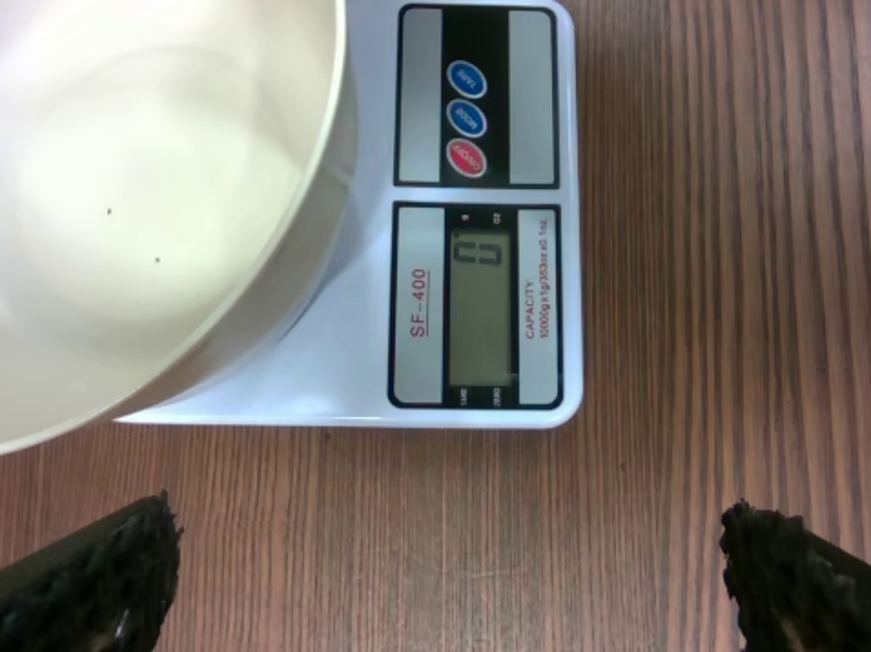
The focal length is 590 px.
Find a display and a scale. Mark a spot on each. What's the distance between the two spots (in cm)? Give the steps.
Display: at (478, 248), depth ≈ 19.5 cm
Scale: at (430, 343), depth ≈ 19.1 cm
Offset in the image plane ≈ 3.5 cm
Depth offset = 19.5 - 19.1 = 0.4 cm
Straight-line distance = sqrt(offset in the image plane^2 + depth offset^2) = sqrt(3.5^2 + 0.4^2) = 3.5 cm
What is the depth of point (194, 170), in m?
0.203
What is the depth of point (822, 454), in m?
0.194
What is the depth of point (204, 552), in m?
0.208
